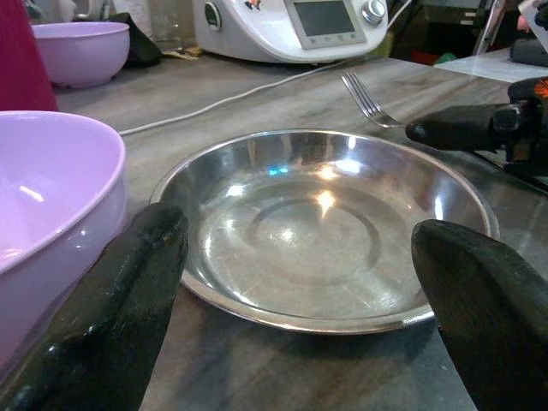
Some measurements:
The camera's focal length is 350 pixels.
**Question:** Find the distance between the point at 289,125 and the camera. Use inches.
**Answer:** 12.5

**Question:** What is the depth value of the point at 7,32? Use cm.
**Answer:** 26.9

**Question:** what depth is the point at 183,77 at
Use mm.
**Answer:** 442

